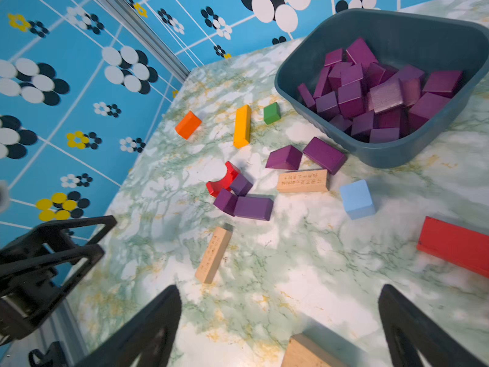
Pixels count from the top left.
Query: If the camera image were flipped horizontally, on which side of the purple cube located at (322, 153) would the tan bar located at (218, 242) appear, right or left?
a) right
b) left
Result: a) right
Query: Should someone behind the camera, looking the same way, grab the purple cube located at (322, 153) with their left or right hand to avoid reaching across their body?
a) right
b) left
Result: a) right
